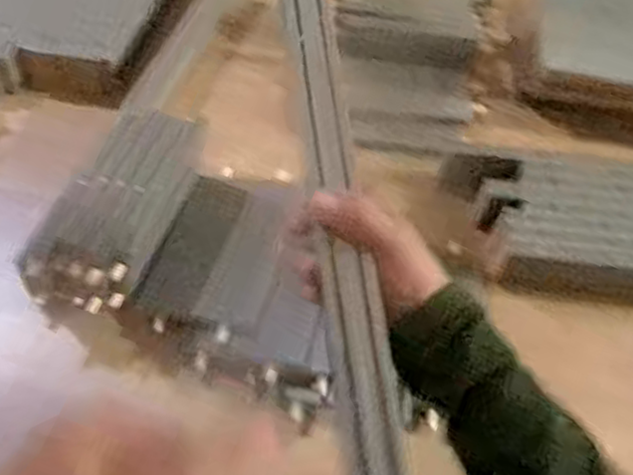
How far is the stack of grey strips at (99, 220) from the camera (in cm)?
63.1
